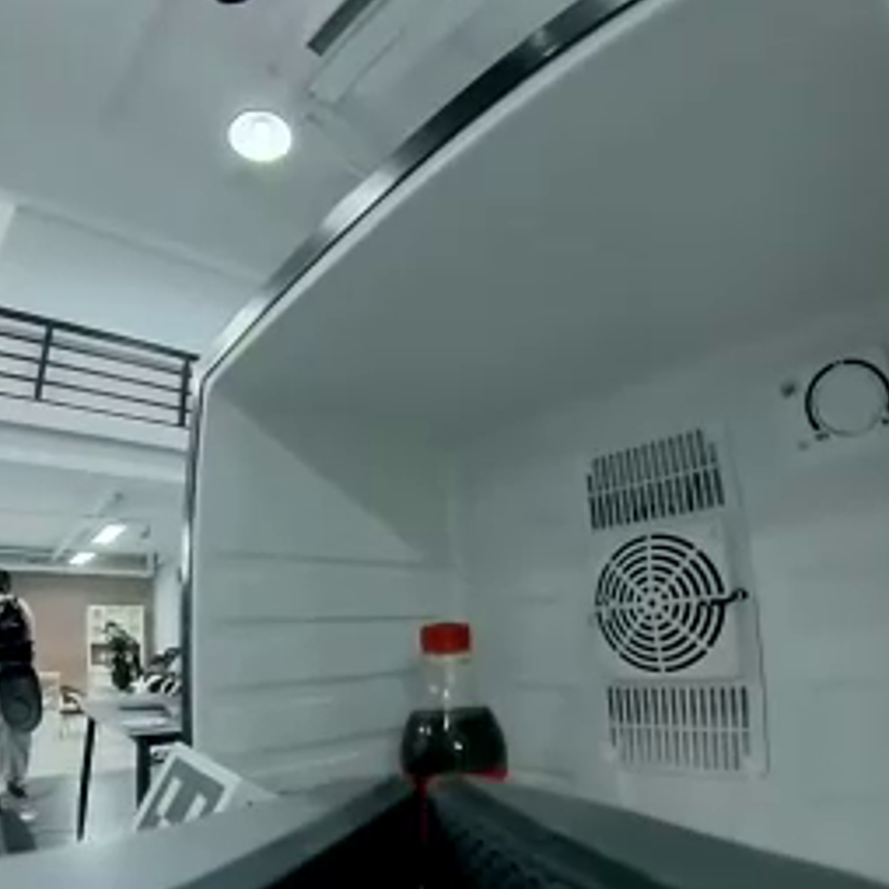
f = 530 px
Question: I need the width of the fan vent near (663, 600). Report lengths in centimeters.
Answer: Just about 8.4 centimeters.

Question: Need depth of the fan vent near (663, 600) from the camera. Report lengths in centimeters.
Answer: Around 30.5 centimeters.

